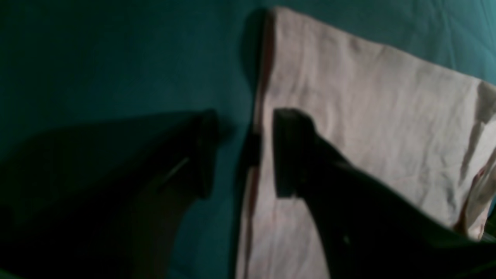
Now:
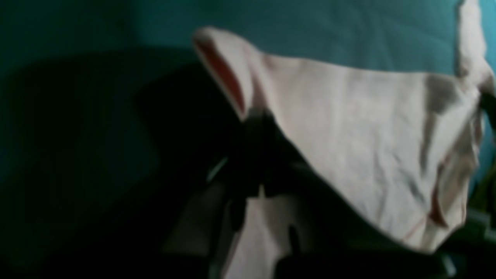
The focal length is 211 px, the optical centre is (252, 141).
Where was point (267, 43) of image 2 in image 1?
[357, 26]
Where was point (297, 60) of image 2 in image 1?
[378, 46]
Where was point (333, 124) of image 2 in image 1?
[395, 113]
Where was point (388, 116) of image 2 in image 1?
[444, 115]
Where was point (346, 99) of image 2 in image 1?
[411, 91]
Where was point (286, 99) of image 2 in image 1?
[361, 81]
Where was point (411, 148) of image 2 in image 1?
[457, 152]
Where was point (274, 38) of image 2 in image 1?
[363, 22]
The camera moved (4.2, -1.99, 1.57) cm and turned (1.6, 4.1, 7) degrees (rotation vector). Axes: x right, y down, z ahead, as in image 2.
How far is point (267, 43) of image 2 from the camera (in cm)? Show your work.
Match in image 1: (357, 26)
Lens distortion: small
Without the rotation = (357, 26) rotated by (-1.6, -4.1, -7) degrees = (324, 26)
Parallax in x = 324 - 267 = 57 px
Pixels from centre = 324 - 252 = 72 px
Depth = (focal length * move right - pixels from centre * move ahead) / parallax = (211 * 4.2 - 72 * 1.57) / 57 = (886.2 - 113.04) / 57 = 773.16 / 57 = 13.6 cm
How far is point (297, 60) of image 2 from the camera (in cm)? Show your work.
Match in image 1: (378, 46)
Lens distortion: small
Without the rotation = (378, 46) rotated by (-1.6, -4.1, -7) degrees = (346, 43)
Parallax in x = 346 - 297 = 49 px
Pixels from centre = 346 - 252 = 94 px
Depth = (focal length * move right - pixels from centre * move ahead) / parallax = (211 * 4.2 - 94 * 1.57) / 49 = (886.2 - 147.58) / 49 = 738.62 / 49 = 15.1 cm
